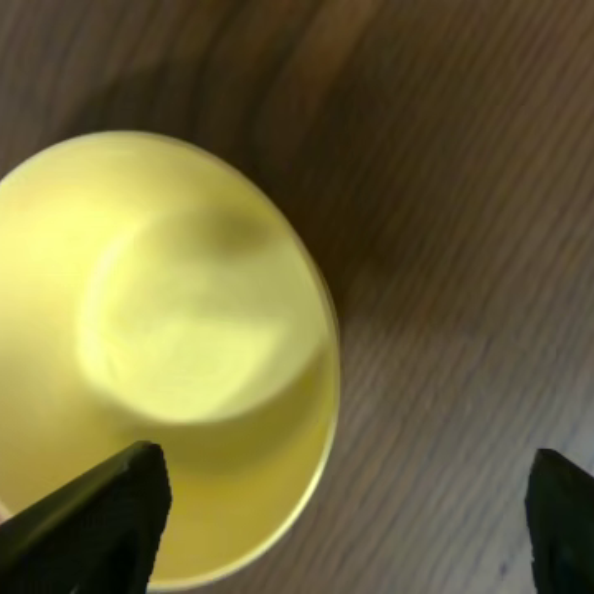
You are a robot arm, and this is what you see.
**Question:** Is the yellow bowl at [137, 327] on the gripper's right or left side?
**Answer:** My answer: left.

**Question:** depth of the yellow bowl at [137, 327]
A rough figure will do.
**Answer:** The camera is 181 mm from the yellow bowl at [137, 327].

